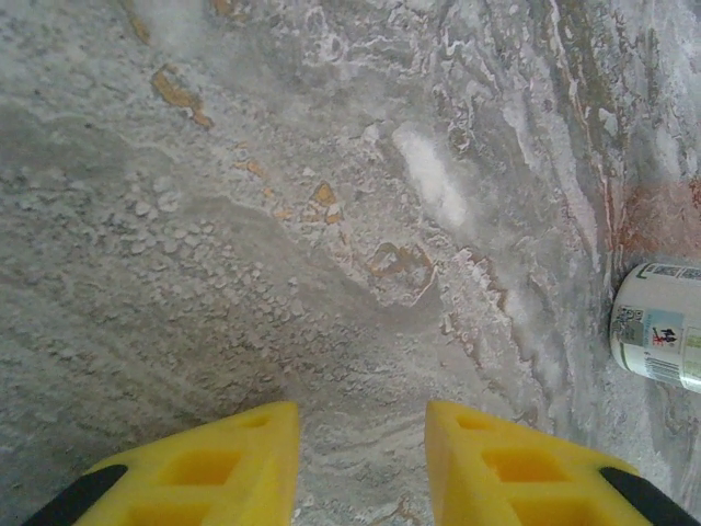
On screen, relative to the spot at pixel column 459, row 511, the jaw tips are higher.
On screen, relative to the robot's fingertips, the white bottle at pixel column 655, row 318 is higher.
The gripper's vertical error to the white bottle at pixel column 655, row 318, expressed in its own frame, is 2.1 cm down.
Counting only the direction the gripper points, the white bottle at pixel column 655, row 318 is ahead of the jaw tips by 7.6 cm.
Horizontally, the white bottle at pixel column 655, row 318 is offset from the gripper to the right.
